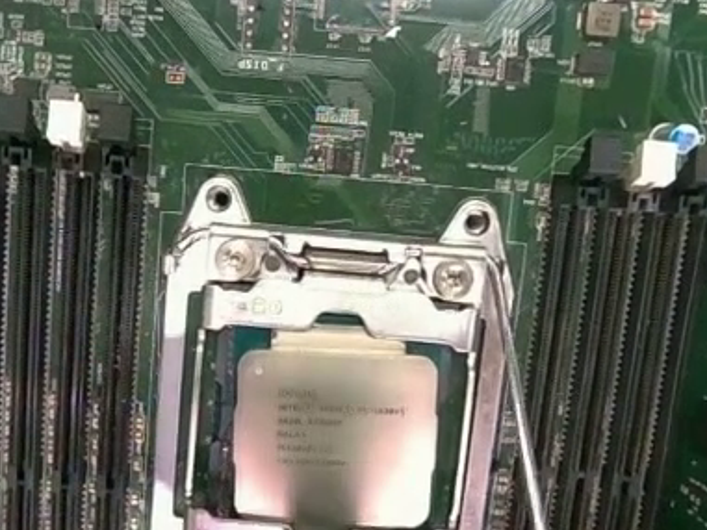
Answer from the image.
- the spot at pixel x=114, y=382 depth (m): 0.16
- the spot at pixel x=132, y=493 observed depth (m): 0.16
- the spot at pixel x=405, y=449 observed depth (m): 0.16
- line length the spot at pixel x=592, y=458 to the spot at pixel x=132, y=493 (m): 0.11
